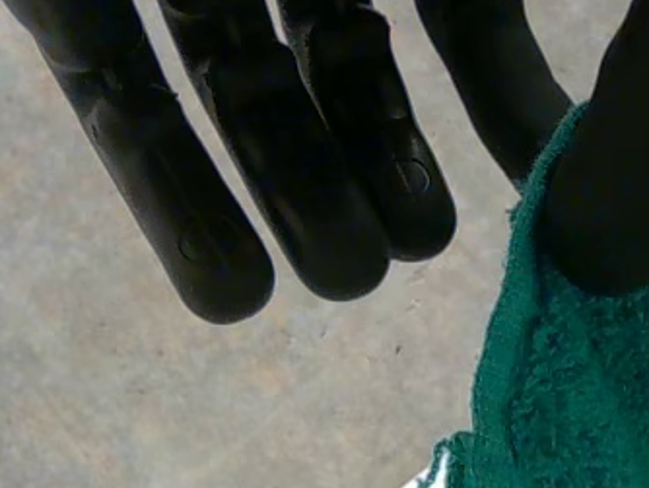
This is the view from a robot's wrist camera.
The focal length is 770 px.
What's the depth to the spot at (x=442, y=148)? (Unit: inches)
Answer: Somewhere near 26.2 in.
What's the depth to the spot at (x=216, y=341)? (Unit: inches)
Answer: Somewhere near 25.6 in.
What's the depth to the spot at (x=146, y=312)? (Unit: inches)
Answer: Somewhere near 25.5 in.
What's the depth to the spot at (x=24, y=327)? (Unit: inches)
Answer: Somewhere near 25.3 in.
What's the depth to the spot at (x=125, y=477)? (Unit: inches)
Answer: Somewhere near 25.4 in.
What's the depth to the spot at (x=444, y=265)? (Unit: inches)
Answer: Somewhere near 26.1 in.
